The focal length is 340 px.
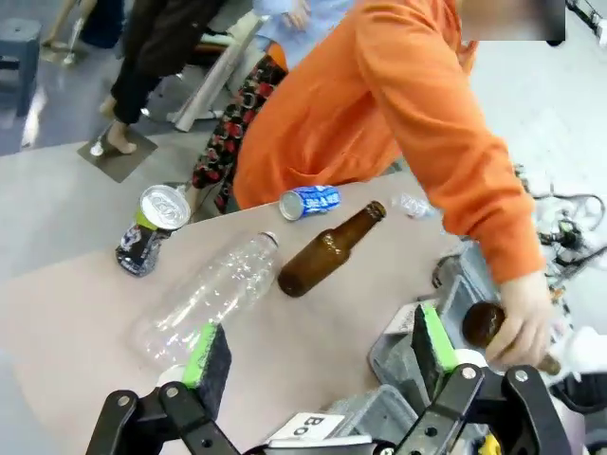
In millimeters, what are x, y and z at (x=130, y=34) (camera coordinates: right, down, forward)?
(-672, -768, 1053)

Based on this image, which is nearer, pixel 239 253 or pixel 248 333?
pixel 248 333

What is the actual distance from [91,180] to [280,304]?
1302 mm

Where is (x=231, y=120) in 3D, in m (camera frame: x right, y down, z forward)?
(-0.264, -0.409, 1.191)

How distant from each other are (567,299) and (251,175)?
3392mm

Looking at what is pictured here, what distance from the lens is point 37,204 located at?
109.7 centimetres

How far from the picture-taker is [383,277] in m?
0.688

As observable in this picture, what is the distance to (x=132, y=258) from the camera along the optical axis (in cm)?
35.3

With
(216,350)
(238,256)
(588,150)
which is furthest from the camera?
(588,150)

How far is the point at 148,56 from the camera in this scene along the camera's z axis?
1087 mm

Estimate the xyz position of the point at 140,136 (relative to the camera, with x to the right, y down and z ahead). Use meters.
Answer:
(-0.888, -0.527, 1.676)

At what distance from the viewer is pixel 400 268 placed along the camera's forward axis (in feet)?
2.447

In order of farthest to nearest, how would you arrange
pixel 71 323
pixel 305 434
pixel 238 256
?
pixel 238 256, pixel 305 434, pixel 71 323

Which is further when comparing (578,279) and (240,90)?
(578,279)

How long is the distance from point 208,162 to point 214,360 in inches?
52.27

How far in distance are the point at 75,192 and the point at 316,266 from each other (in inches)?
51.04

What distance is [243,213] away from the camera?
547mm

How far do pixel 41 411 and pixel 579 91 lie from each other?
3.839 meters

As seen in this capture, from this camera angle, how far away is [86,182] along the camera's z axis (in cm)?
131.4

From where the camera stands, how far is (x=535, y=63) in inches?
98.71

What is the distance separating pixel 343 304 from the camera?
56.6 cm

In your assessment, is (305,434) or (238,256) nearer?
(305,434)
